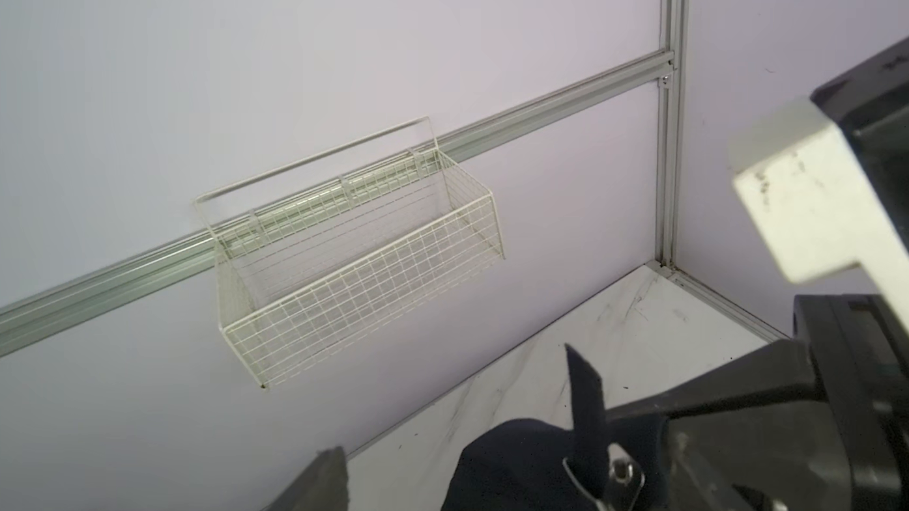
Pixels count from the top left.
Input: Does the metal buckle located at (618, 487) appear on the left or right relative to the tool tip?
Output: Right
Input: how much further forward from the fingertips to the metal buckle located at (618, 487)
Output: 0.025 m
